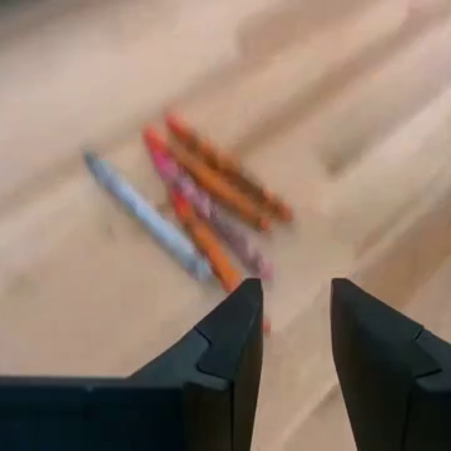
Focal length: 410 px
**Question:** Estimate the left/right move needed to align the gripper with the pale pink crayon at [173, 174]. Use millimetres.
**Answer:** Left 60 mm

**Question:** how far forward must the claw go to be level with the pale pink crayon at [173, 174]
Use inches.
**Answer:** 4.9 in

